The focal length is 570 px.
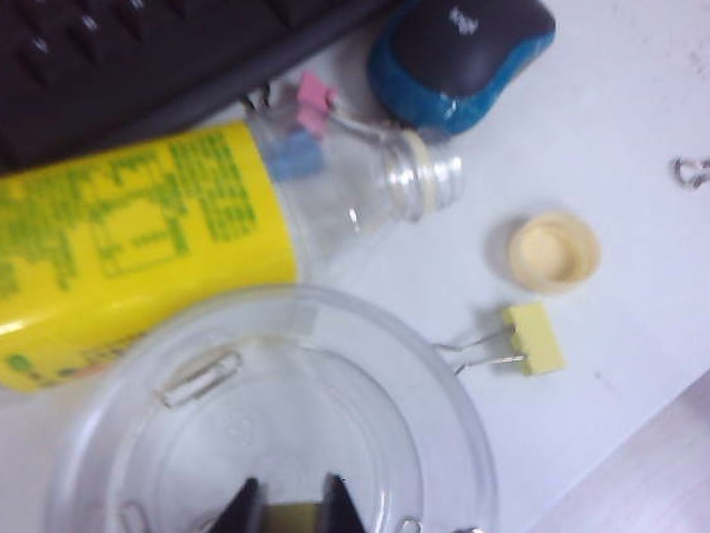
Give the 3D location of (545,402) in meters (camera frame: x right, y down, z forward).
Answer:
(0.070, 0.050, 0.208)

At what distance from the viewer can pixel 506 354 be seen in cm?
21.2

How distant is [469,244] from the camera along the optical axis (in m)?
0.226

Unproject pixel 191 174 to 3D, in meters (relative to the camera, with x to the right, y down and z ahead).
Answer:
(-0.045, -0.025, 0.155)

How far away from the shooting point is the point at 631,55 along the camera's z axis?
27.4 cm

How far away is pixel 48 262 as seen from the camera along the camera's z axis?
14.2cm

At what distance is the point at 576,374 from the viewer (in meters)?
0.214

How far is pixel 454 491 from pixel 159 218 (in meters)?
0.130

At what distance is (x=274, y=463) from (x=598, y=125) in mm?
199

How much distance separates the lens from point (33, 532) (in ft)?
0.559

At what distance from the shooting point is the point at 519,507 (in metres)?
0.194

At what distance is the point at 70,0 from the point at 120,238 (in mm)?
115

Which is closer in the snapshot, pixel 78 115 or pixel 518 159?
pixel 78 115

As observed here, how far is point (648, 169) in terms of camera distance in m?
0.252

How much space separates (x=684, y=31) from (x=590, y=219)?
12.8 centimetres

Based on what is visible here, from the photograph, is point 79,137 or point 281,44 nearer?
point 79,137

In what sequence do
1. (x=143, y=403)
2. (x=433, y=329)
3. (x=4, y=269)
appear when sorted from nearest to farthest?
1. (x=4, y=269)
2. (x=143, y=403)
3. (x=433, y=329)

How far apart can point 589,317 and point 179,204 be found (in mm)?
160

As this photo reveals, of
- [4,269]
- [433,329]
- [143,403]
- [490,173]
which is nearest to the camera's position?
[4,269]

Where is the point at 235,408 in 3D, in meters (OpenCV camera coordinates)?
(-0.040, 0.048, 0.190)

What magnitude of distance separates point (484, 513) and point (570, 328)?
0.252ft

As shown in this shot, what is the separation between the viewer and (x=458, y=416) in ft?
0.658

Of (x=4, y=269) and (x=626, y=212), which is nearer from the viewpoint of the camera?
(x=4, y=269)
